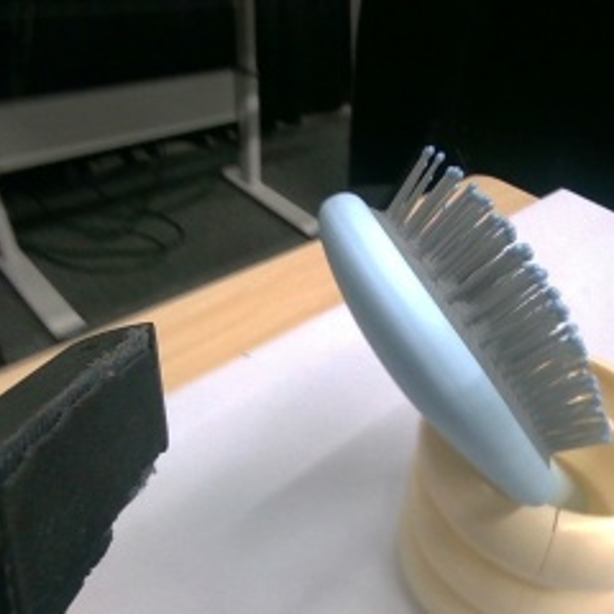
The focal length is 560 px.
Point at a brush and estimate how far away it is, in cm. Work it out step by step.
Location: (456, 305)
Endpoints: (401, 388), (557, 290)
Size in pixels = sqrt((557 - 401)^2 + (388 - 290)^2) = 184 px
True size ≈ 3.8 cm
Depth = focal length * true size / size in pixels = 560 * 3.8 / 184 = 11.6 cm
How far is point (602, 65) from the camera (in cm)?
93.2
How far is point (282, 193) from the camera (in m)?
1.861
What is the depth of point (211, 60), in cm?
161.5
